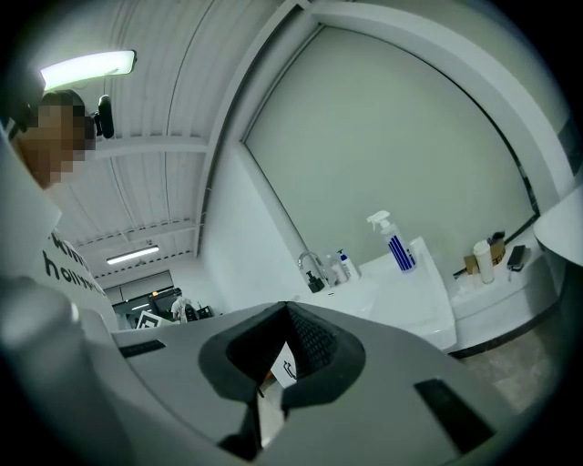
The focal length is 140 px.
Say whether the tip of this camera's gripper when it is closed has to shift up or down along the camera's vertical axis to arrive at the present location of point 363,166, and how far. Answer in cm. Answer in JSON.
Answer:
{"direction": "up", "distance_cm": 44.9}

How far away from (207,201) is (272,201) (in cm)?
166.3

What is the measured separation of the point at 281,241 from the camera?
102.9 cm

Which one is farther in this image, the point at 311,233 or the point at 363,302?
the point at 311,233

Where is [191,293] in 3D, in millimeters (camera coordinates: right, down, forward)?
(-2544, 1547, 3037)

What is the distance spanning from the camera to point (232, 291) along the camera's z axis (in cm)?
212.3

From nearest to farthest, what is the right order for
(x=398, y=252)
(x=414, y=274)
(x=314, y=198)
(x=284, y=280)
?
(x=414, y=274) < (x=398, y=252) < (x=314, y=198) < (x=284, y=280)

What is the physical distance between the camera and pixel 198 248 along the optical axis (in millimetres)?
3333

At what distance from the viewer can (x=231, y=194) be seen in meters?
1.436

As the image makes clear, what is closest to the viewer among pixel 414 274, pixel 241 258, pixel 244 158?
pixel 414 274

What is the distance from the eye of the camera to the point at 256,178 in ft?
3.904

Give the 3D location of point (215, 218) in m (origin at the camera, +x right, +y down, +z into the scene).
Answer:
(-1.109, -0.244, 1.949)

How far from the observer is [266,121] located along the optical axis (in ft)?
3.560

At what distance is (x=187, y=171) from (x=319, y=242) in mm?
2049

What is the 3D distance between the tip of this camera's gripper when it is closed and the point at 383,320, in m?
0.290

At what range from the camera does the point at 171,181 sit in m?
1.614

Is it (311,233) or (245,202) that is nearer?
(311,233)

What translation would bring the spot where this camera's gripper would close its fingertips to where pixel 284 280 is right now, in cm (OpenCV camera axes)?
(-2.4, 32.5, 99.3)

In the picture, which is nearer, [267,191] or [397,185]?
[397,185]

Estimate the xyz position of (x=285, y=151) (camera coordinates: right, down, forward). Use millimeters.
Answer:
(-23, -684, 1028)

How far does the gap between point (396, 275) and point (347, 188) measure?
1.896 feet

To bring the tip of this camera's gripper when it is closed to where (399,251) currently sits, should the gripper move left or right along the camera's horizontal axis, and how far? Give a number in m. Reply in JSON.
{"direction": "right", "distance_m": 0.369}

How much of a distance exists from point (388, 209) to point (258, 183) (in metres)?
1.022

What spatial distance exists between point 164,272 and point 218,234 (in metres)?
3.040

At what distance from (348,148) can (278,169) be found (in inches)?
24.09

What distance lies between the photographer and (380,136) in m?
0.577

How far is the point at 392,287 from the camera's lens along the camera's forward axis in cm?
34.3
